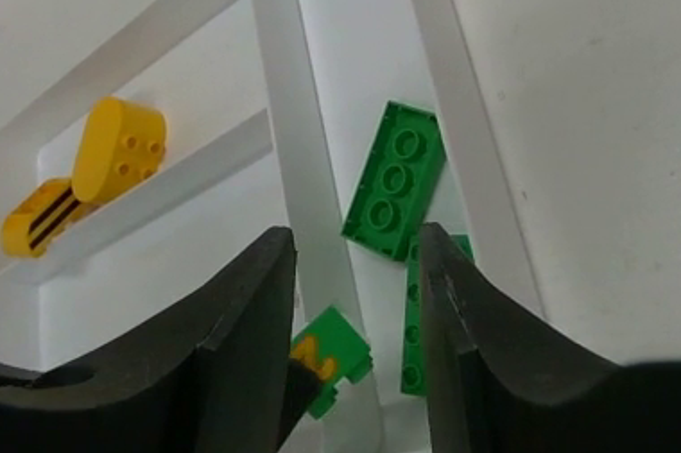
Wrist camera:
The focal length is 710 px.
Query: If the image were rotated 180 degrees, which side of the green studded plastic brick at (405, 156) would the yellow studded plastic brick at (122, 138) be on, left or right?
[1] left
[2] right
Result: 2
Query: If the green studded plastic brick at (405, 156) is towed to the right on screen, is it being pulled toward the yellow studded plastic brick at (122, 138)?
[1] no
[2] yes
Result: 1
